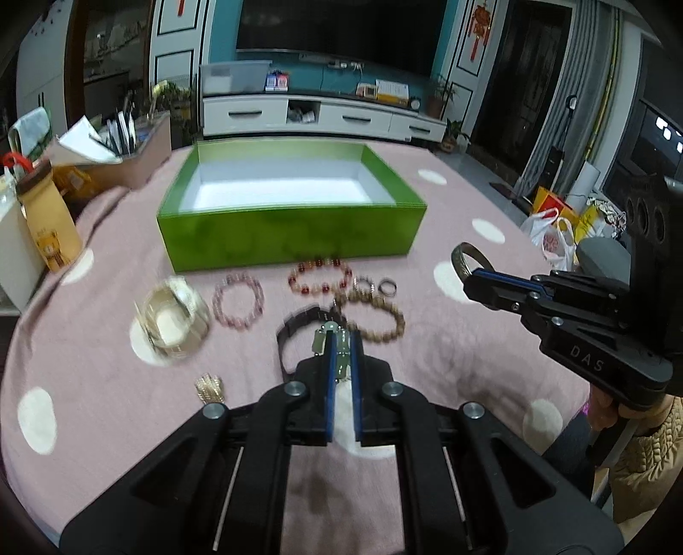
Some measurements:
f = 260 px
(1) Quick one: the surface at (x=170, y=269) or the surface at (x=228, y=132), which is farther out from the camera?
Solution: The surface at (x=228, y=132)
(2) Of the surface at (x=354, y=196) and the surface at (x=497, y=138), which is a longer way from the camera?
Solution: The surface at (x=497, y=138)
(3) How far into the scene is the surface at (x=364, y=250), counting from the camera? Give it in feet.
Solution: 1.0 feet
(4) Could you work out the distance between the surface at (x=364, y=250) and the surface at (x=170, y=269)? Give it in feet.
Solution: 0.7 feet
(5) How far apart, point to point, are the surface at (x=280, y=58) and the surface at (x=497, y=138)? Give it in feet.
Solution: 8.0 feet
(6) How much distance separates the camera from the surface at (x=270, y=98)? Give it in feet.
Solution: 4.8 feet
(7) Give me the range from the camera to the surface at (x=280, y=58). Give it in feet.
Solution: 4.9 feet
